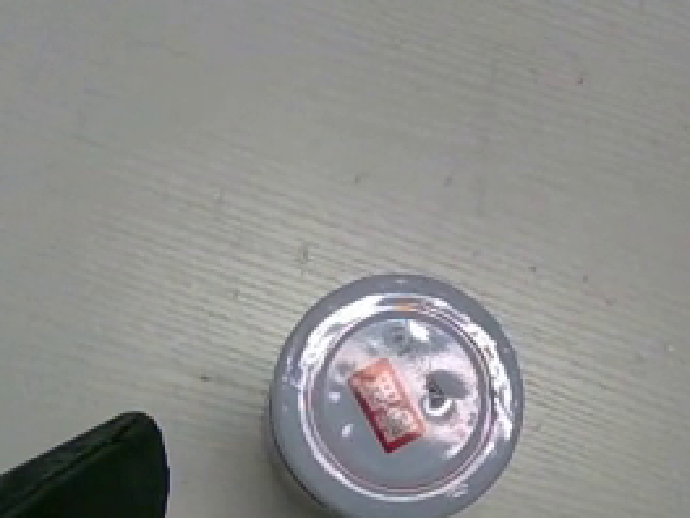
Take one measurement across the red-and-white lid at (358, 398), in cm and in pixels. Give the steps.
True span ~ 6.0 cm
Opposite edges: (270, 398), (521, 398)
Span in the image = 521 - 270 = 251 px
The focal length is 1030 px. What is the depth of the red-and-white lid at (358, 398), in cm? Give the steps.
Depth = focal length * true span / span in the image = 1030 * 6.0 / 251 = 24.6 cm
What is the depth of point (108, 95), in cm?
33.7
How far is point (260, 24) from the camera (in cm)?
35.2
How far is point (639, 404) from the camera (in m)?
0.361
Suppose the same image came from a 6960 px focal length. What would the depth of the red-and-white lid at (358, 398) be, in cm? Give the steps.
Depth = focal length * true span / span in the image = 6960 * 6.0 / 251 = 166.4 cm
